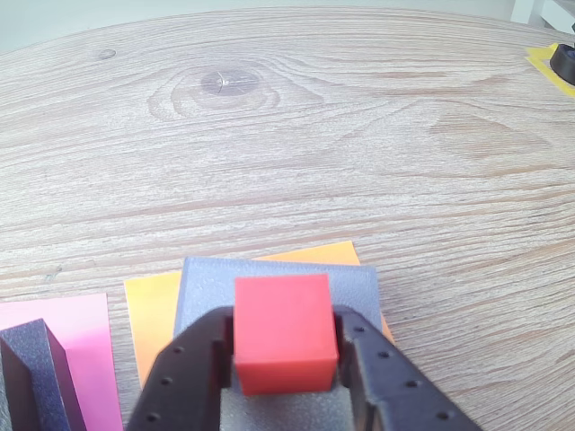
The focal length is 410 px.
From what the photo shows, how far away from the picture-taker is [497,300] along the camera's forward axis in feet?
0.653

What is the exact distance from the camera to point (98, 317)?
0.612 ft

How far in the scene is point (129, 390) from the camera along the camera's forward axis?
0.164 meters

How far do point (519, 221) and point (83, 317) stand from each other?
270 millimetres

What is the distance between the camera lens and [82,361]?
0.170 meters

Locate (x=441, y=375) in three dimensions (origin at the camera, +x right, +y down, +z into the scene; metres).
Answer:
(0.080, 0.084, 0.174)

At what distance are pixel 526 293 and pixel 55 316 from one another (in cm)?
26.5

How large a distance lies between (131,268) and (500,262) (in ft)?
0.699

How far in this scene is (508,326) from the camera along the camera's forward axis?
0.616 ft

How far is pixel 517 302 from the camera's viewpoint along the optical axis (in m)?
0.197

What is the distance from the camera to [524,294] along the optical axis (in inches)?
7.86

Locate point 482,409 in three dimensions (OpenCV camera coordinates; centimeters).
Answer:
(10.0, 10.1, 15.9)

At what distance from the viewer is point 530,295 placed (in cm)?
19.9

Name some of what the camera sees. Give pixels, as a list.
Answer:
- orange paper square [149, 315]
- tiny red cube [285, 334]
- wide flat grey block [204, 285]
- medium black block [35, 376]
- pink paper square [86, 359]
